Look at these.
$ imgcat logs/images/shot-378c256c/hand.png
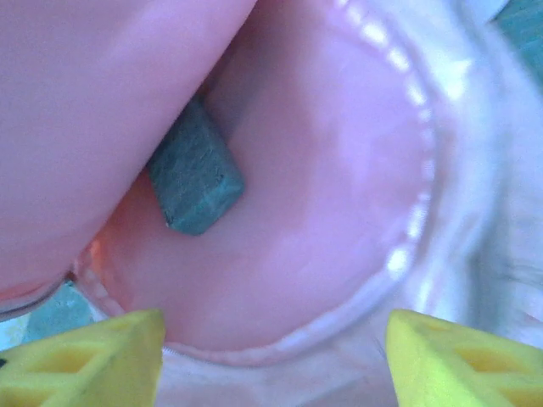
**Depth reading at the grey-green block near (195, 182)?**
10.1 in

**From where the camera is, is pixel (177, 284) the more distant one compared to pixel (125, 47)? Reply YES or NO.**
YES

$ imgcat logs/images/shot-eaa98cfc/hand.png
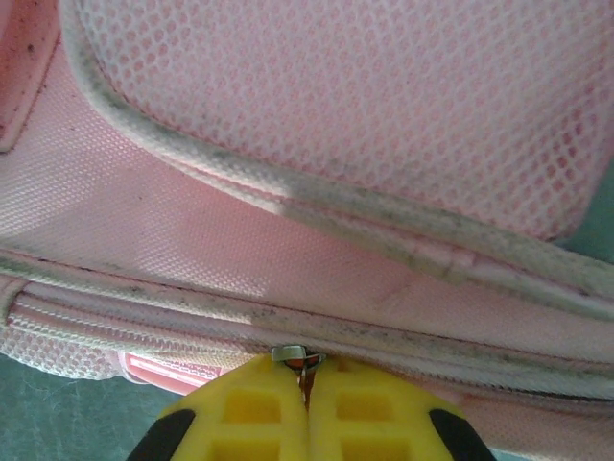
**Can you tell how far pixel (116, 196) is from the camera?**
3.2 in

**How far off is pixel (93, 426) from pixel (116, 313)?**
6.5 in

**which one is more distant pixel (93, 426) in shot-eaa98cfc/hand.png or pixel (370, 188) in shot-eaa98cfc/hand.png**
Pixel (93, 426) in shot-eaa98cfc/hand.png

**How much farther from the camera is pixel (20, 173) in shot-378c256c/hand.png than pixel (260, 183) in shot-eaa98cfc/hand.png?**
4.2 in

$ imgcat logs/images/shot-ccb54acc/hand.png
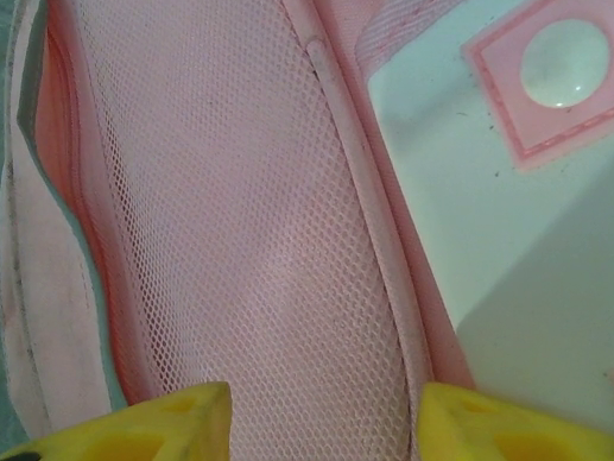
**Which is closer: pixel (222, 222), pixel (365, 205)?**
Pixel (365, 205)

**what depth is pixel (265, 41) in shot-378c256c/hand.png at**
10.2 in

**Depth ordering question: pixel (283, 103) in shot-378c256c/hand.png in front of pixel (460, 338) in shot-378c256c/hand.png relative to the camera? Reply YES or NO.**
NO

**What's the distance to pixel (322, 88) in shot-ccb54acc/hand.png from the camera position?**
4.3 in

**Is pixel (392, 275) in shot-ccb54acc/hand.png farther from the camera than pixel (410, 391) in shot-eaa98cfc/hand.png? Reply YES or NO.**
YES

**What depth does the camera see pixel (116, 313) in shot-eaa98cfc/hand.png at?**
3.3 in

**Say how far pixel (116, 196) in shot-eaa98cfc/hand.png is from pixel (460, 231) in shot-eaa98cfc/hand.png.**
2.8 in

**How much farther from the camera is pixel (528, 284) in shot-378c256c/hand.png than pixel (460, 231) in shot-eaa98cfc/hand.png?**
3.0 in

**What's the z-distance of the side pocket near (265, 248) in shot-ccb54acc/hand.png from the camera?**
4.6 in

